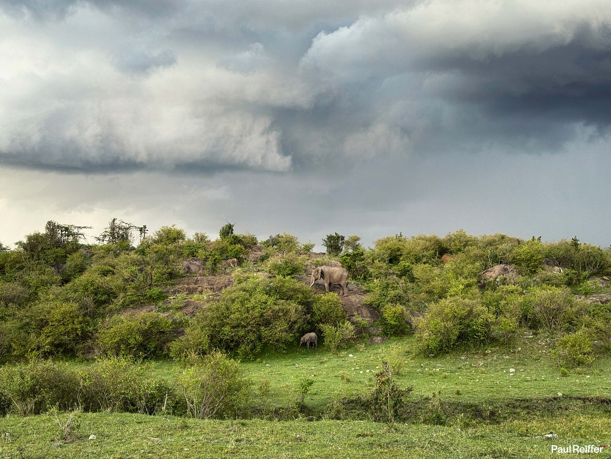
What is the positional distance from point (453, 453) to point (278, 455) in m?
5.71

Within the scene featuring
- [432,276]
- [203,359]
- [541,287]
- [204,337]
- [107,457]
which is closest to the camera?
[107,457]

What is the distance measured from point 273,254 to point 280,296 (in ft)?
63.8

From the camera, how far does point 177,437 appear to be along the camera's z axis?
15047mm

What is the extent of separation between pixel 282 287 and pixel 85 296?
23159mm

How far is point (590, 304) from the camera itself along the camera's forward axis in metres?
36.2

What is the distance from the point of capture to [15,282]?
2032 inches

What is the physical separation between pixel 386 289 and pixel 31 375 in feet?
111

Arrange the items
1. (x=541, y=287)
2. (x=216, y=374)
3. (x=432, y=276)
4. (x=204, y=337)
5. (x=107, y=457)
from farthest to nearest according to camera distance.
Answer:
(x=432, y=276) → (x=541, y=287) → (x=204, y=337) → (x=216, y=374) → (x=107, y=457)

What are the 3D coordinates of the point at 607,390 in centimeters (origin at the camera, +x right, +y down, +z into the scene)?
(1568, 834, 2109)

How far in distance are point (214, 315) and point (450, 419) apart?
2453 centimetres

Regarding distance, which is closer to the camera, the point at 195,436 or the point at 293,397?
the point at 195,436

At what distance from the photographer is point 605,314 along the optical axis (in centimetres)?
3312

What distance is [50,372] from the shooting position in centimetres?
2011

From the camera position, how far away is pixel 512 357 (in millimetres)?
30000

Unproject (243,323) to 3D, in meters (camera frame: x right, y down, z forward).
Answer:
(-5.59, 8.49, 36.62)

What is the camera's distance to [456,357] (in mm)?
31656

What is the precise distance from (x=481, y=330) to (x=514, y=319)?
10.9 ft

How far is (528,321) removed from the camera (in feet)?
115

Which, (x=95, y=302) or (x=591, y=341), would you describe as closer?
(x=591, y=341)

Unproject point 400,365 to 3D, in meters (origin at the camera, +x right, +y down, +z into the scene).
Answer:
(5.70, 8.16, 24.48)

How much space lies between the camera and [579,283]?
50.0 meters
